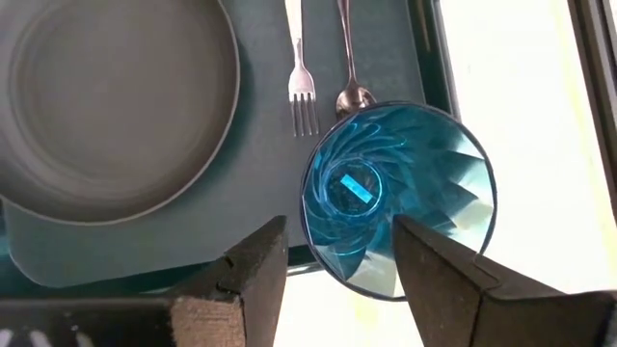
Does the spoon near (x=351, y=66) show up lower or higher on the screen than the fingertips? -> The spoon near (x=351, y=66) is higher in the shot.
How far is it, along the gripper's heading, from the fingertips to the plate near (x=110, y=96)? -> 0.210 m along the approach axis.
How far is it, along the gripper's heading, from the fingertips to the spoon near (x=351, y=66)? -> 0.221 m along the approach axis.
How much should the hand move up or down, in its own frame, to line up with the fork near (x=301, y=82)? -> You'd move 0.032 m up.
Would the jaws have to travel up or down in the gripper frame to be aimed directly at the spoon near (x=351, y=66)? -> Move up.
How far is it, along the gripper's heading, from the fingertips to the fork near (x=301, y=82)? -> 0.216 m along the approach axis.
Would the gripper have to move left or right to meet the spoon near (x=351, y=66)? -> Going by the photo, right.
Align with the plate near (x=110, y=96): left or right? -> I'd say left.
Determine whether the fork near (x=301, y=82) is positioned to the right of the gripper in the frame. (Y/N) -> N
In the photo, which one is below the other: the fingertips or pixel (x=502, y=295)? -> Pixel (x=502, y=295) appears below the fingertips in the photo.
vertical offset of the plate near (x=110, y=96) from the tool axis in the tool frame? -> Go 0.020 m up.
